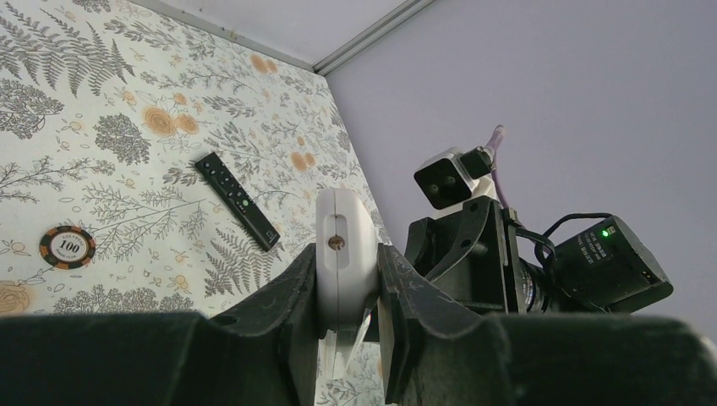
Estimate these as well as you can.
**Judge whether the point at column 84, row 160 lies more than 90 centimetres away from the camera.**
No.

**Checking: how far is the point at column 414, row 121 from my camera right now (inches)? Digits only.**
33.4

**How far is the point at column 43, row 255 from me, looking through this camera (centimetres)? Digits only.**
30.0

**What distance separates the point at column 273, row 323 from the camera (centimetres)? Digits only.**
7.0

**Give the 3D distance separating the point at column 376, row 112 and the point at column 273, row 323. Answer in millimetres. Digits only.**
858

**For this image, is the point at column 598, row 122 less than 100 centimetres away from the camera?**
Yes.

